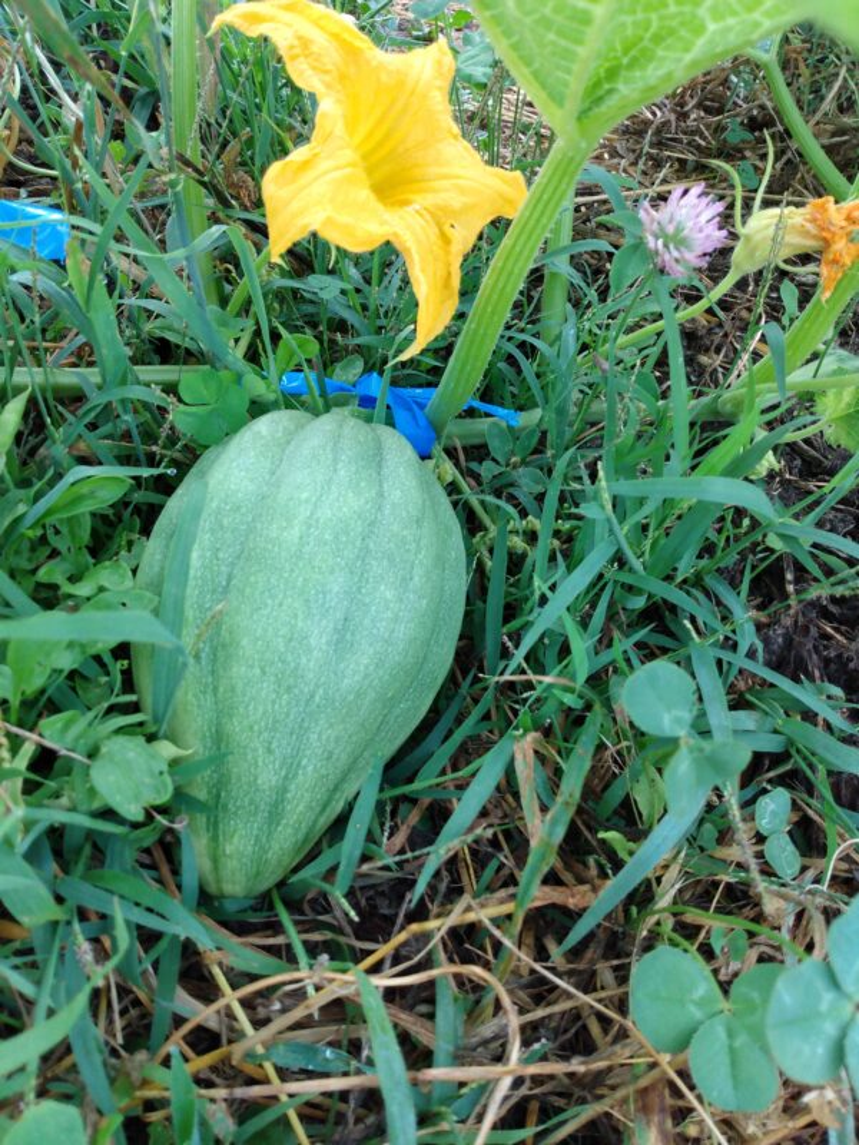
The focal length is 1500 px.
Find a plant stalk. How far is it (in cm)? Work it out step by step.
Position in the image: (507, 279)
Edges: (435, 431), (579, 136)
Size in pixels = sqrt((579 - 435)**2 + (431 - 136)**2) = 328 px
True size ~ 8.7 cm
Distance from the camera = focal length * true size / size in pixels = 1500 * 8.7 / 328 = 39.8 cm
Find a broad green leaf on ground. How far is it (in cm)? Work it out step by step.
Position in the image: (672, 998)
Edges: (672, 946), (672, 1052)
Size in pixels = 1052 - 946 = 106 px
True size ~ 2.4 cm
Distance from the camera = focal length * true size / size in pixels = 1500 * 2.4 / 106 = 34.0 cm
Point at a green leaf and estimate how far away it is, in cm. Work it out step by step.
Position in the image: (467, 809)
Edges: (411, 899), (510, 739)
Size in pixels = sqrt((510 - 411)**2 + (899 - 739)**2) = 188 px
True size ~ 4.8 cm
Distance from the camera = focal length * true size / size in pixels = 1500 * 4.8 / 188 = 38.3 cm
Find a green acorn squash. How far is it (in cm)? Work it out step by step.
Position in the image: (301, 627)
Edges: (245, 893), (340, 412)
Size in pixels = sqrt((340 - 245)**2 + (893 - 412)**2) = 490 px
True size ~ 11.9 cm
Distance from the camera = focal length * true size / size in pixels = 1500 * 11.9 / 490 = 36.4 cm
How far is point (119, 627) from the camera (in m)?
0.323
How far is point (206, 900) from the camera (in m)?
0.368
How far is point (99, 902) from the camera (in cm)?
34.3
